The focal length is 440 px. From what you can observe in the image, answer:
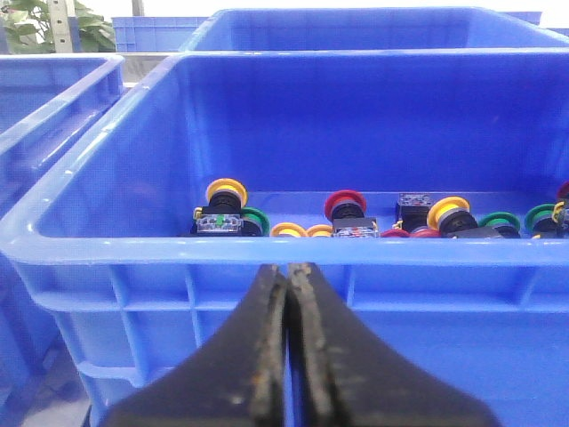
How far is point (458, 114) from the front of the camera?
17.22 inches

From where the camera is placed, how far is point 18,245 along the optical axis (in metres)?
0.173

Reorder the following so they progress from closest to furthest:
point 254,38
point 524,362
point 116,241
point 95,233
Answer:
point 116,241, point 524,362, point 95,233, point 254,38

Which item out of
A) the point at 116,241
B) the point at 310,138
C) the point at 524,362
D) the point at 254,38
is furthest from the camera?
the point at 254,38

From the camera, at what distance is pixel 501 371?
20.9 cm

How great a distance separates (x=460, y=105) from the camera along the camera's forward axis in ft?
1.419

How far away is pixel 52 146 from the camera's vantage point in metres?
0.286

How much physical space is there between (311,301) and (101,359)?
6.20 inches

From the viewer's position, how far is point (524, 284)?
178 mm

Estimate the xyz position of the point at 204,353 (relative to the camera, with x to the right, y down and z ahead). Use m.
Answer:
(-0.013, 0.026, 0.072)

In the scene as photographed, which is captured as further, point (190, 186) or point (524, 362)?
point (190, 186)

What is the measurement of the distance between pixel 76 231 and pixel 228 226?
0.498 feet

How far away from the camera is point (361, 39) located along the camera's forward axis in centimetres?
71.9

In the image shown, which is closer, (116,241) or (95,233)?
(116,241)

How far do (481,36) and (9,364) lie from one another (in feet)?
2.307

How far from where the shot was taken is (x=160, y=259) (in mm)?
166

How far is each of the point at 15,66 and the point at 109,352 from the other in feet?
1.069

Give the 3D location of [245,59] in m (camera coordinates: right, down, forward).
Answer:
(-0.037, -0.128, 0.414)

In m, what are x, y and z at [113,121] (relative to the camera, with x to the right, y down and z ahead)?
(-0.109, -0.047, 0.279)

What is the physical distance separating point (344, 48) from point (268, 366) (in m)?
0.717

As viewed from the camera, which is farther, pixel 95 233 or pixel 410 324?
pixel 95 233

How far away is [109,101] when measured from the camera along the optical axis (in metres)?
0.379

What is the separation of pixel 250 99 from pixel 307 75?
6.1 cm
